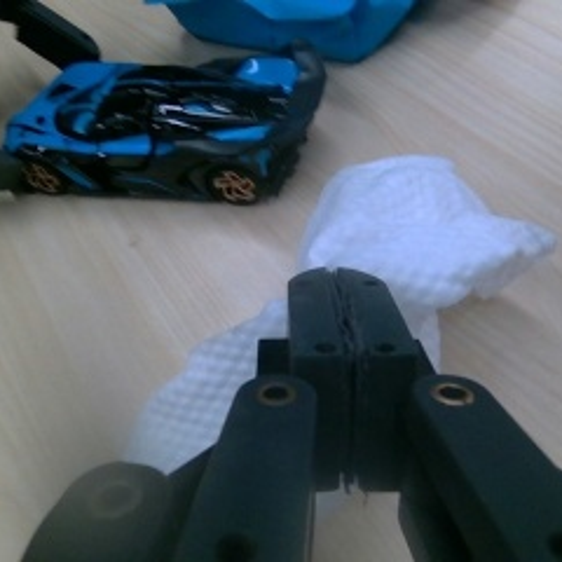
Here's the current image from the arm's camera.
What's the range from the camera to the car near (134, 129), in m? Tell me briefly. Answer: The estimated depth of the car near (134, 129) from the camera is 0.201 m.
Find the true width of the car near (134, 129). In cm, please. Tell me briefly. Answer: To grasp the car near (134, 129), the gripper must open about 5.6 cm.
